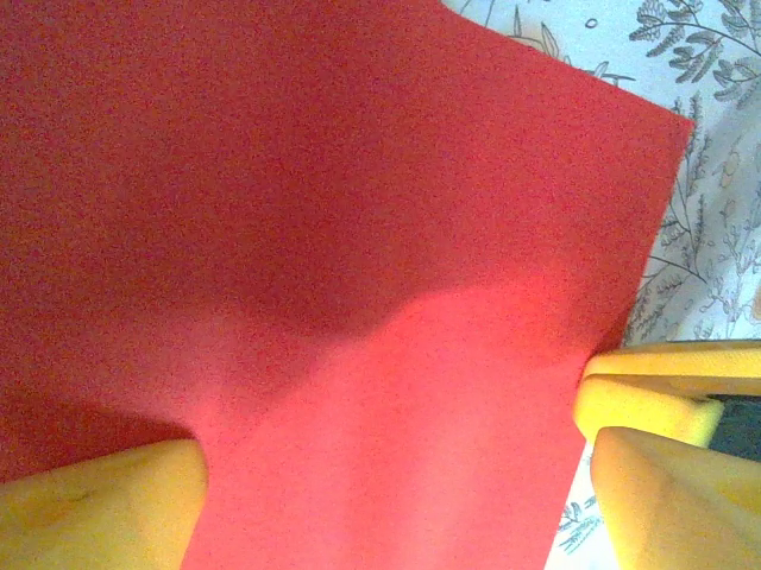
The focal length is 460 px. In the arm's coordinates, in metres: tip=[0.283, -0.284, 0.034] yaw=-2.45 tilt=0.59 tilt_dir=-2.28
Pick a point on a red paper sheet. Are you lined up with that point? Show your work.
Red paper sheet: at (331, 240)
Spot straight below the gripper: (346, 407)
Error right in the image: about -0.001 m
Error up in the image: about 0.041 m
Image right, in the arm's axes = (cos(yaw), sin(yaw)) = (cos(-2.45), sin(-2.45)) = (-0.770, -0.638)
Image up, in the arm's axes = (-sin(yaw), cos(yaw)) = (0.638, -0.770)
Move = error right * image right + error up * image up = -0.001 * (-0.770, -0.638) + 0.041 * (0.638, -0.770) = (0.027, -0.031) m
Goal = tip + move = (0.283, -0.284) + (0.027, -0.031) = (0.310, -0.315) m
Length of the move = sqrt(0.027^2 + (-0.031)^2) = 0.041 m
Lined up (within 0.02 m)? 0.041 >= 0.02, so no
